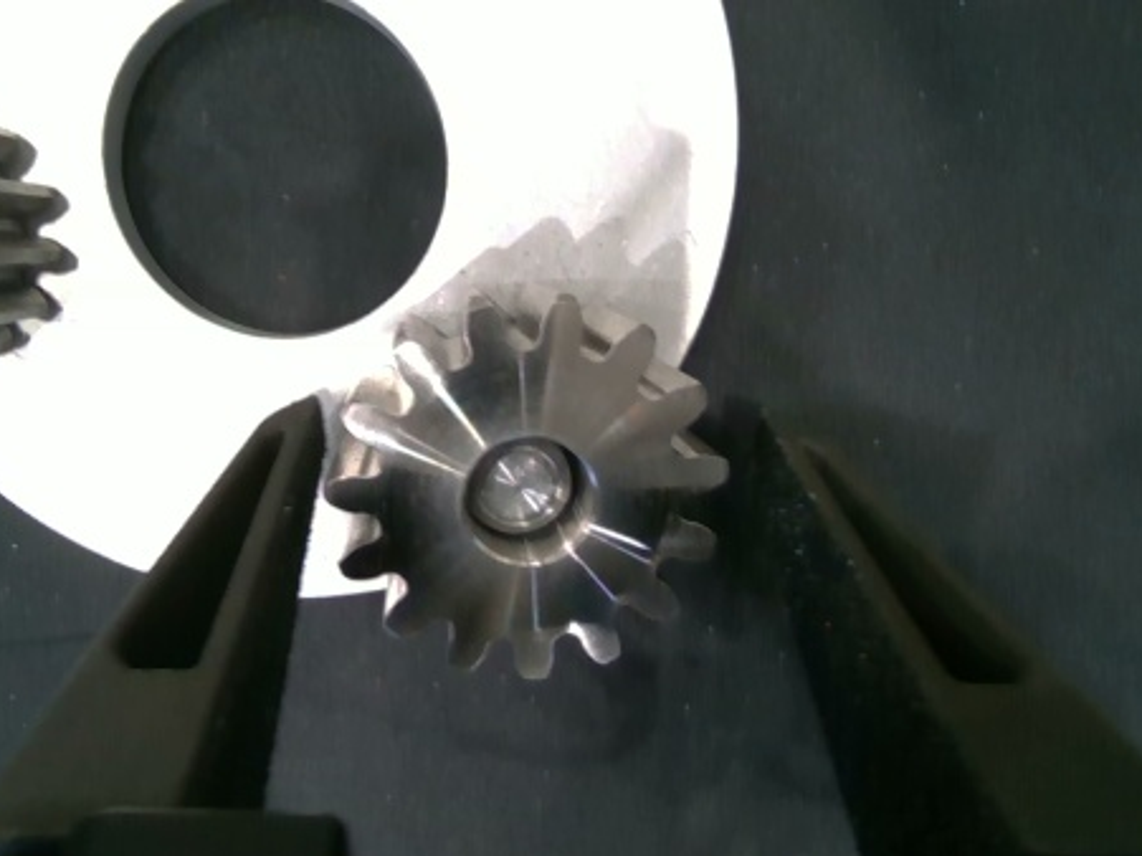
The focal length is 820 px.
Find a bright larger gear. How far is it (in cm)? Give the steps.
Pixel: (522, 464)
Opposite edges: (496, 638), (561, 300)
Size in the image = √((561 - 496)² + (638 - 300)²) = 344 px
Real size ≈ 4.5 cm
Depth = focal length × real size / size in the image = 820 × 4.5 / 344 = 10.7 cm
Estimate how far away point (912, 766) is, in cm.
8.0
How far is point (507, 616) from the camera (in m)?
0.11
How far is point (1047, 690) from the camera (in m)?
0.08
